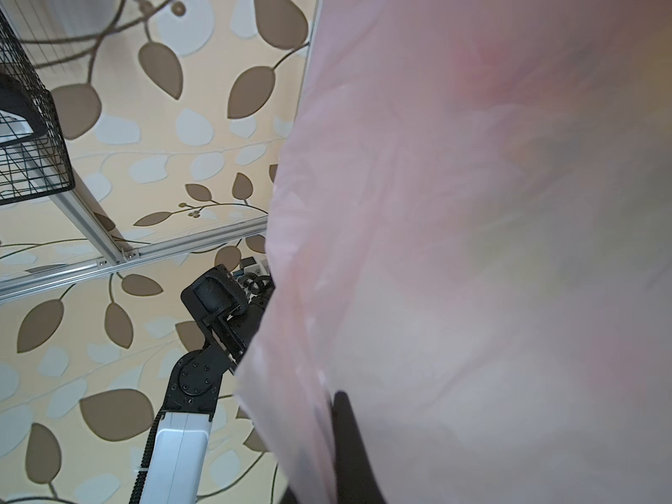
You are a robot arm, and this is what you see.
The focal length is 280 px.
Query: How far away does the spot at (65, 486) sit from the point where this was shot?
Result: 0.553 metres.
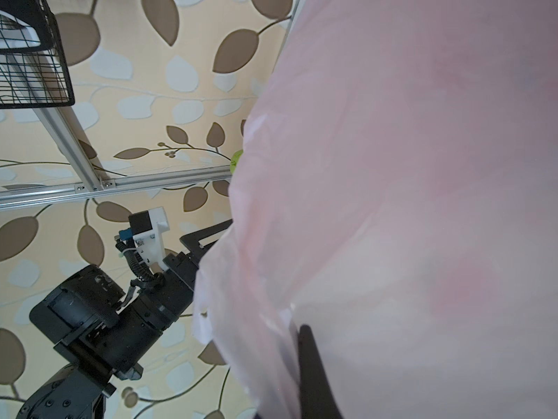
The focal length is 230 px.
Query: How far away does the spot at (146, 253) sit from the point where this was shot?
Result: 0.336 metres.
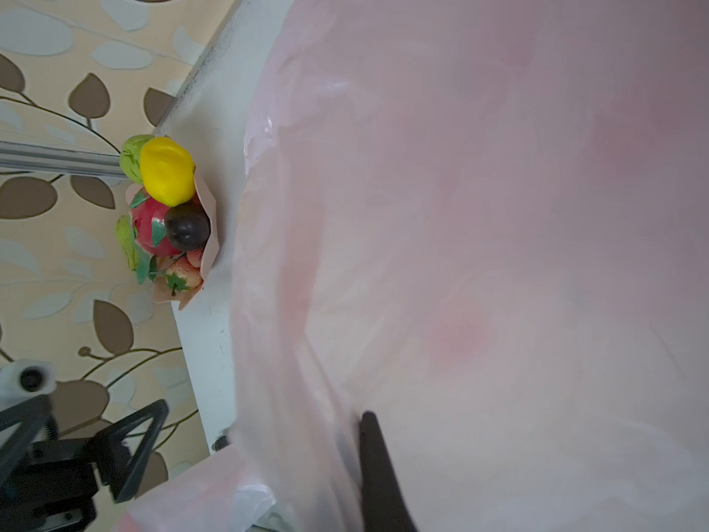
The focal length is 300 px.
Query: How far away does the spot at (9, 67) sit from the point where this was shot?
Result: 0.418 metres.
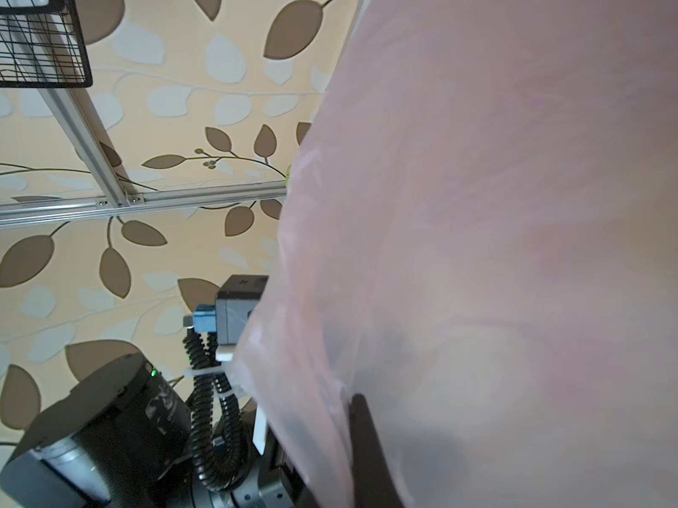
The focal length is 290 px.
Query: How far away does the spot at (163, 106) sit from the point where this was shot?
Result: 0.500 metres.
